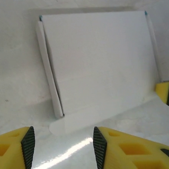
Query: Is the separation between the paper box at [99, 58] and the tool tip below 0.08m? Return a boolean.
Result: False
